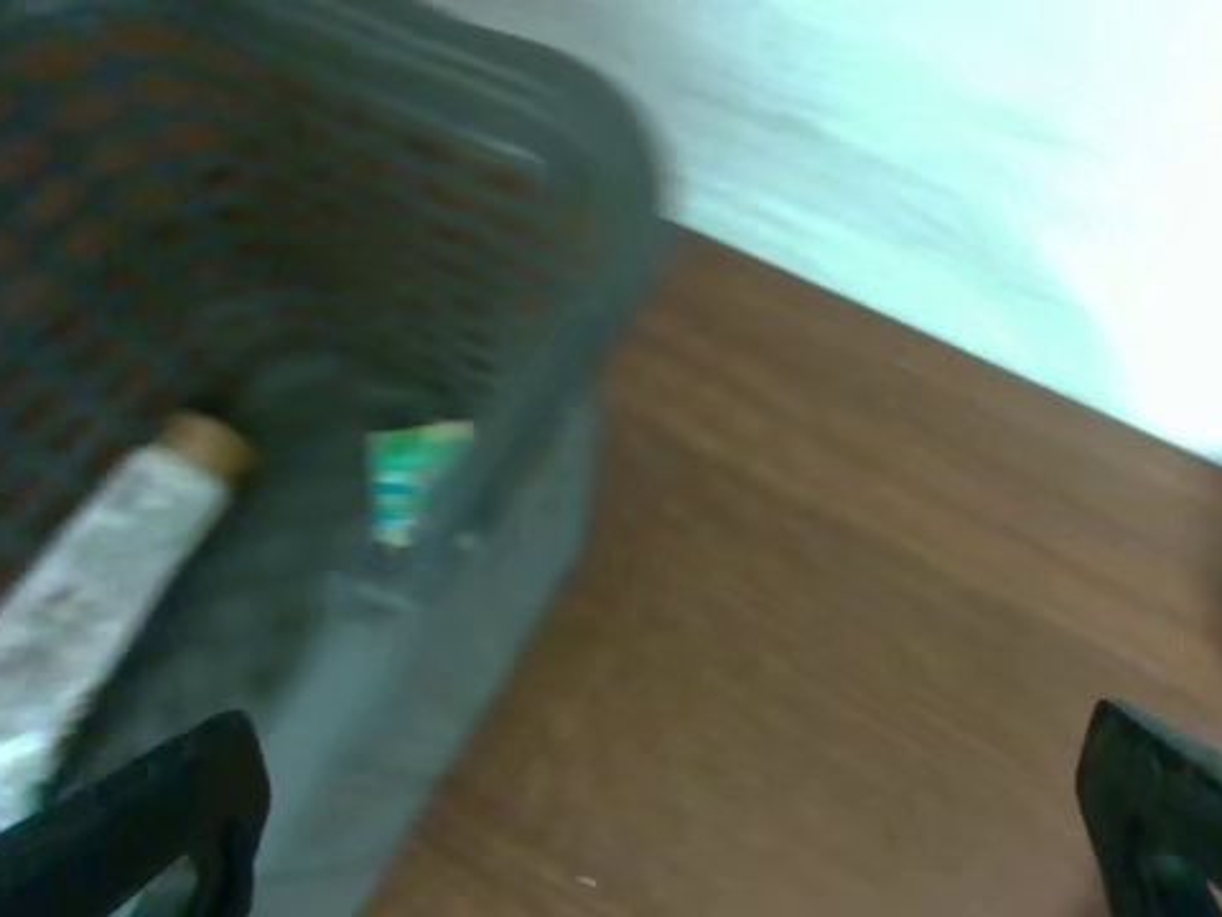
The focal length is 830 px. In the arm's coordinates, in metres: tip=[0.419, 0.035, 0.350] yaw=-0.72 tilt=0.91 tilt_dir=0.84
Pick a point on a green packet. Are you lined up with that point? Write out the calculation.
Green packet: pixel (398, 447)
Where the gripper would land, going straight down: (659, 841)
Error right in the image ≈ -0.148 m
Error up in the image ≈ 0.195 m
Image right, in the arm's axes = (cos(yaw), sin(yaw)) = (cos(-0.72), sin(-0.72)) = (0.752, -0.659)
Image up, in the arm's axes = (-sin(yaw), cos(yaw)) = (0.659, 0.752)
Move = error right × image right + error up × image up = -0.148 × (0.752, -0.659) + 0.195 × (0.659, 0.752) = (0.017, 0.244) m
Target = tip + move = (0.419, 0.035) + (0.017, 0.244) = (0.436, 0.279) m
Distance to move = √(0.017² + 0.244²) = 0.245 m
Lined up (within 0.02 m)? 0.245 ≥ 0.02, so no
